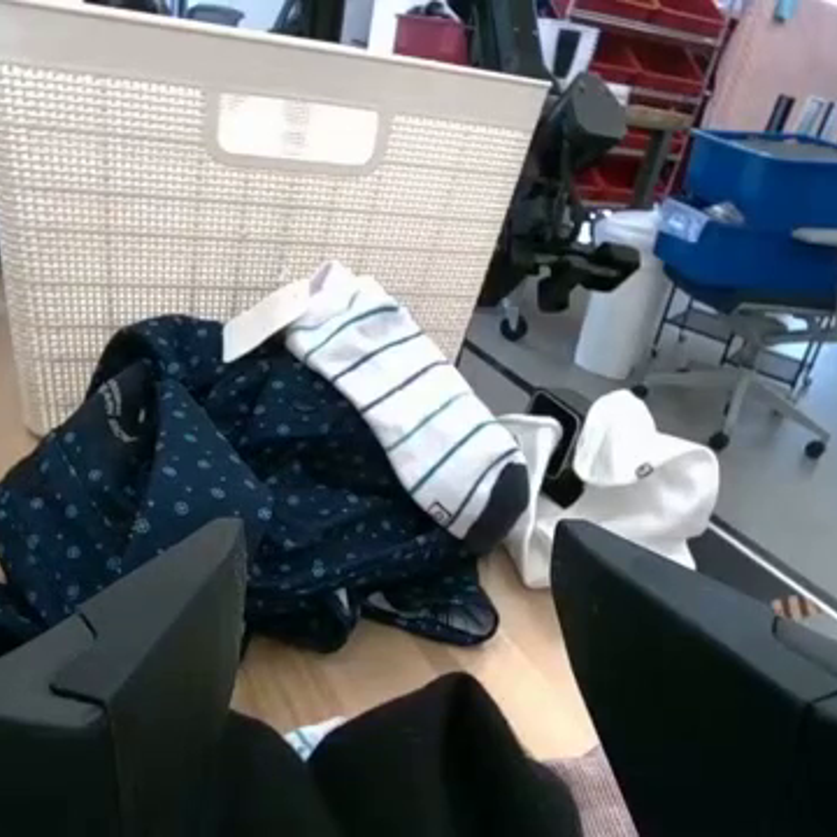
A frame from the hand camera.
Using column numbers that increase to the right, is the column of the white sock at pixel x=633, y=475 the smaller number compared with the striped sock at pixel x=412, y=419?
A. no
B. yes
Answer:
A
In the camera image, which one lacks the other on its right side: the striped sock at pixel x=412, y=419 or the white sock at pixel x=633, y=475?
A. the striped sock
B. the white sock
Answer:
B
